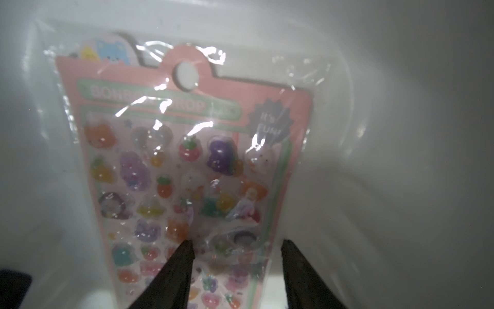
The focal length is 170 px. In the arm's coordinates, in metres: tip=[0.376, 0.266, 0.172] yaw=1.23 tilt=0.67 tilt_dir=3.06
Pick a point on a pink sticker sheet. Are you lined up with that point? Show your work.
Pink sticker sheet: at (187, 171)
Going straight down, the gripper lands at: (242, 247)
Gap right in the picture ≈ -0.022 m
Gap up in the picture ≈ 0.039 m
Picture right, in the arm's axes = (cos(yaw), sin(yaw)) = (cos(1.23), sin(1.23)) = (0.334, 0.942)
Picture up, in the arm's axes = (-sin(yaw), cos(yaw)) = (-0.942, 0.334)
Move = gap right × picture right + gap up × picture up = -0.022 × (0.334, 0.942) + 0.039 × (-0.942, 0.334) = (-0.044, -0.008) m
Target = tip + move = (0.376, 0.266) + (-0.044, -0.008) = (0.332, 0.258) m
Length of the move = √((-0.044)² + (-0.008)²) = 0.045 m
Lined up (within 0.02 m)? 0.045 ≥ 0.02, so no
